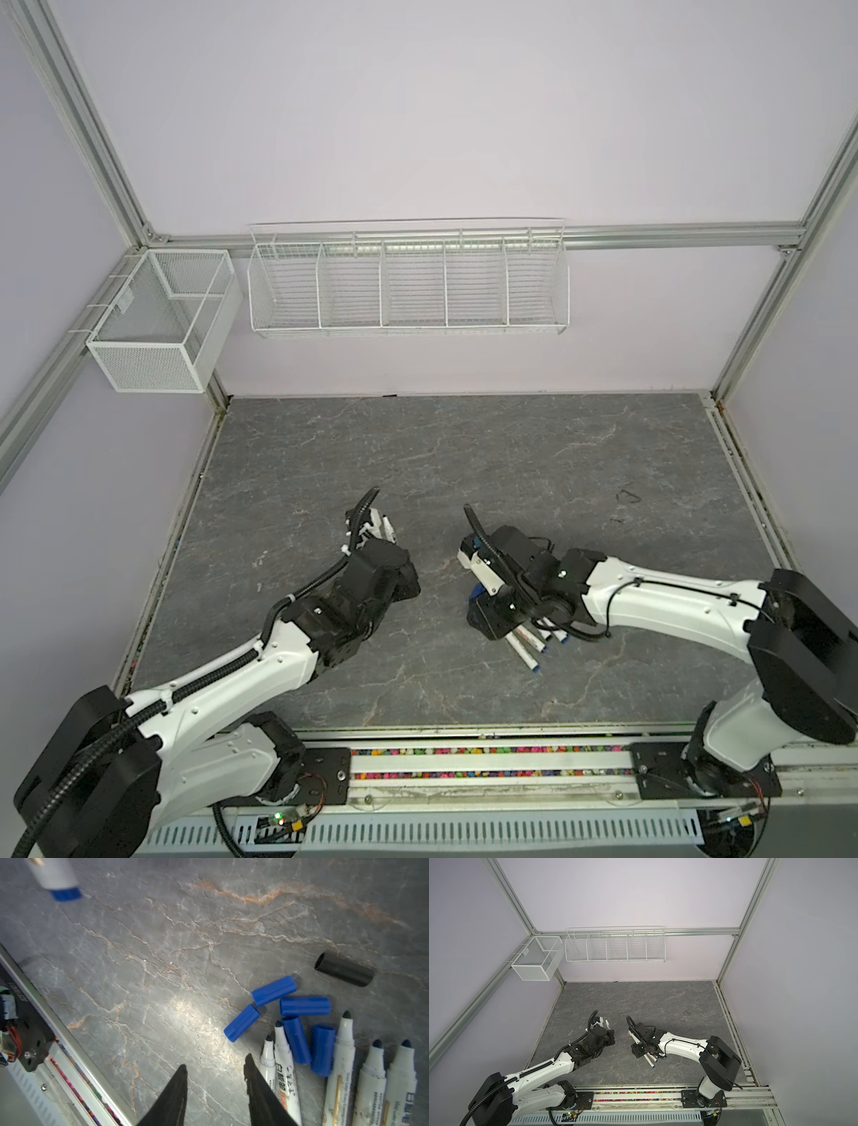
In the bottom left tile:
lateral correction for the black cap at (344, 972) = right
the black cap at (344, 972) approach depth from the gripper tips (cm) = 4
